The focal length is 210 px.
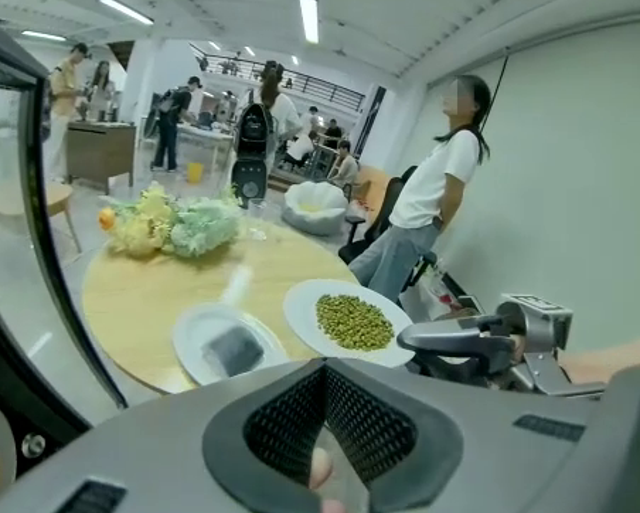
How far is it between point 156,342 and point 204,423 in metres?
0.255

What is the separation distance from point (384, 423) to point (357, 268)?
3.753 feet

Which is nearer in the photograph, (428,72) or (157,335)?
(157,335)

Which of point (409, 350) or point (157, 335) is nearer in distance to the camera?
point (409, 350)

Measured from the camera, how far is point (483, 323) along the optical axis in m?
0.174

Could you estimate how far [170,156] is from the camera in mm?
2722

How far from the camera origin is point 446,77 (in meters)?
2.074

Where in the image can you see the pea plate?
[351,319]

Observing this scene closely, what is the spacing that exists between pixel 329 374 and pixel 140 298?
1.095 ft

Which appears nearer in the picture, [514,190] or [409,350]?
[409,350]

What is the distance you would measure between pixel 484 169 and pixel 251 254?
1.877 metres

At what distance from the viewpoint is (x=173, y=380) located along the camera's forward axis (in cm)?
19.6

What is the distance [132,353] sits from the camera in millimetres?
199

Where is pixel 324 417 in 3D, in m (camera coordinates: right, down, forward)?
(0.003, 0.085, 0.098)

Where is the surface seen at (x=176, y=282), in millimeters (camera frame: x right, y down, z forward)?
(-251, 47, 333)

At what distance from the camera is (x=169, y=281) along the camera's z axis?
0.330m

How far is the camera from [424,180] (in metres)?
0.858

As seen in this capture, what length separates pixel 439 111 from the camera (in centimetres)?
223.2
